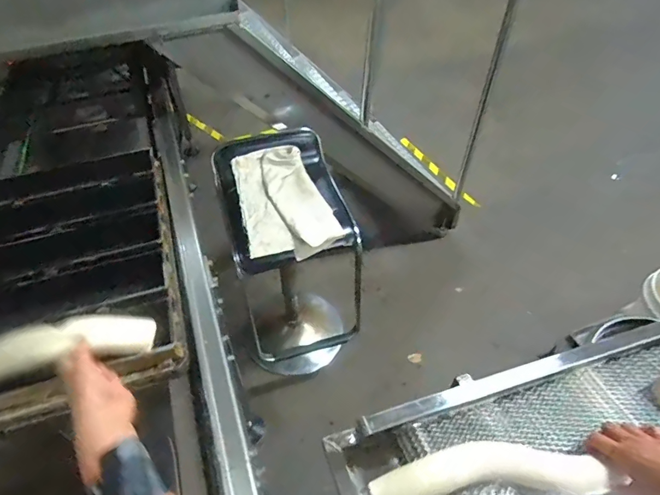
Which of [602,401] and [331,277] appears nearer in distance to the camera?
[602,401]

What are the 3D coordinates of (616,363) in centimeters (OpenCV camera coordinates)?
(42.7, 17.4, 68.2)

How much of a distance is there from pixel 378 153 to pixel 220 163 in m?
0.610

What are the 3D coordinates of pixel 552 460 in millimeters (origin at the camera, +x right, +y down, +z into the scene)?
(286, 277, 581)

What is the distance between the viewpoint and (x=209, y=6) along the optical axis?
3.324 ft

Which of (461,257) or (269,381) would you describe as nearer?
(269,381)

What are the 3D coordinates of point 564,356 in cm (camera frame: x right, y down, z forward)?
(36.1, 17.0, 69.9)

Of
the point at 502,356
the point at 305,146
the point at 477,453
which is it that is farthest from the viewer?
the point at 502,356

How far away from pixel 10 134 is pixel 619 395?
1.484m

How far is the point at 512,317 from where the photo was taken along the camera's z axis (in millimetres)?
1567

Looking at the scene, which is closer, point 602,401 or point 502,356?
point 602,401

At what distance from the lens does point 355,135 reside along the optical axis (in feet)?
4.758

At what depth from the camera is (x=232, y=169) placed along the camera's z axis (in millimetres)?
1201

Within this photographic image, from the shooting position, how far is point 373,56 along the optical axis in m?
2.561

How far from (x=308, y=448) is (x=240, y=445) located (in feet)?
3.192

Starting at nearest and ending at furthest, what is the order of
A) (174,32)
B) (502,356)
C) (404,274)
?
(174,32)
(502,356)
(404,274)

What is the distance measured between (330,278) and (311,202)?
3.022ft

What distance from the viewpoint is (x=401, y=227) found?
1941mm

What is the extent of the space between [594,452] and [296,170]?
88.7 centimetres

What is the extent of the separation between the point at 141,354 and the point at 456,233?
1600 mm

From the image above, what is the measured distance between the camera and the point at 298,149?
1228 mm

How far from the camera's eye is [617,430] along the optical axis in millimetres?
579

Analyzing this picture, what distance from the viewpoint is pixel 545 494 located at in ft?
1.835
